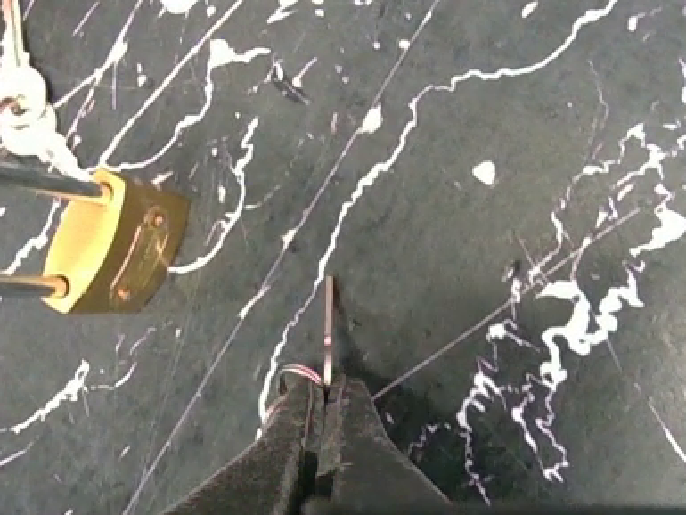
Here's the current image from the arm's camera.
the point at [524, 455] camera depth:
6 in.
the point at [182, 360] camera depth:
7 in.
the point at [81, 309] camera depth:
6 in.
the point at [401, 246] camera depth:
6 in.
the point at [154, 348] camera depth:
7 in.
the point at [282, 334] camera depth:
7 in.
